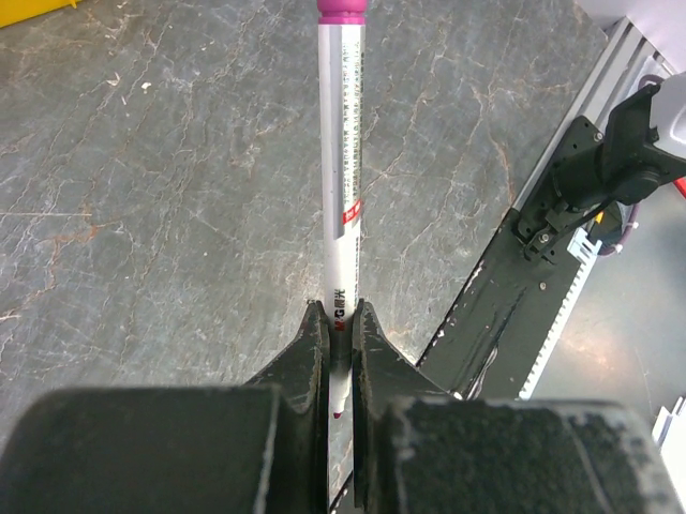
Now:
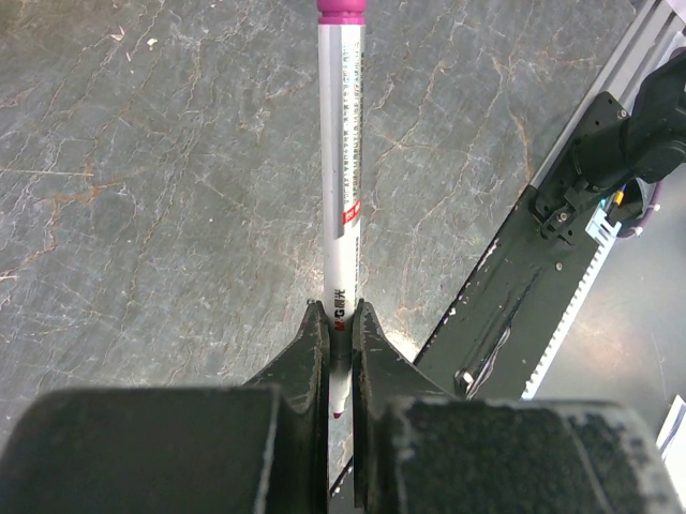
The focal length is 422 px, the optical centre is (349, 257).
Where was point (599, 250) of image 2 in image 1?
[581, 268]
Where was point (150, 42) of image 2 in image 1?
[144, 86]
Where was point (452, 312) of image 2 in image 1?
[441, 334]
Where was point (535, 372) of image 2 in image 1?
[523, 389]
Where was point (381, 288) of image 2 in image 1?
hidden
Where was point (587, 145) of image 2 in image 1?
[566, 168]
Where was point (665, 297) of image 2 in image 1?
[646, 311]
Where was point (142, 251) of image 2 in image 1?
[139, 286]
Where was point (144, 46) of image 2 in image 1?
[138, 90]
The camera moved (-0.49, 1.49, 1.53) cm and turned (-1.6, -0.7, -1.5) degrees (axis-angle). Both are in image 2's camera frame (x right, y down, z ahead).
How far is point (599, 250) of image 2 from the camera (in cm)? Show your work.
In image 1: (581, 268)
Lens distortion: small
Without the rotation = (581, 268) rotated by (1.6, 0.7, 1.5) degrees = (587, 262)
Shift in x = 587 - 599 = -12 px
Pixels from centre = 587 - 349 = 238 px
Depth = (focal length * move right - pixels from centre * move ahead) / shift = (422 * (-0.49) - 238 * 1.53) / (-12) = (-206.78 - 364.14) / (-12) = -570.92 / (-12) = 47.6 cm
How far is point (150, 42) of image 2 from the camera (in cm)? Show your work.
In image 1: (144, 86)
Lens distortion: small
Without the rotation = (144, 86) rotated by (1.6, 0.7, 1.5) degrees = (153, 68)
Shift in y = 68 - 42 = 26 px
Pixels from centre = 68 - 257 = -189 px
Depth = (focal length * move down - pixels from centre * move ahead) / shift = (422 * 1.49 - (-189) * 1.53) / 26 = (628.78 - (-289.17)) / 26 = 917.95 / 26 = 35.3 cm
